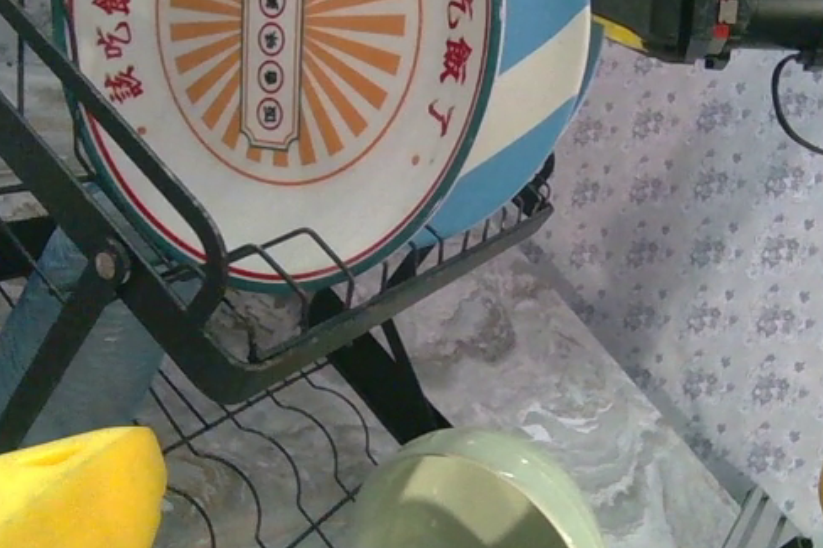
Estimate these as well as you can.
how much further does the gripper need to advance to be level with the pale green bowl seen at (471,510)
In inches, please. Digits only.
8.8
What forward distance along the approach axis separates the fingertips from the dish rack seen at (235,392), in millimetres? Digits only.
77
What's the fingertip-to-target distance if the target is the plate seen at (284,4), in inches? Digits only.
8.0
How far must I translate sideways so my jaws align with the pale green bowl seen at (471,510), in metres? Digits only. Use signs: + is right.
-0.011
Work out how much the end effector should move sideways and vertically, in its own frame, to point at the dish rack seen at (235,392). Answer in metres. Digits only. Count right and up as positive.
(-0.072, -0.053)
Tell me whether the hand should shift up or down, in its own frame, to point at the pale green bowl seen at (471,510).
down
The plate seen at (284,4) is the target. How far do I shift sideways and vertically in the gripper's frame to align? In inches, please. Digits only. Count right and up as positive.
(-3.0, 1.5)
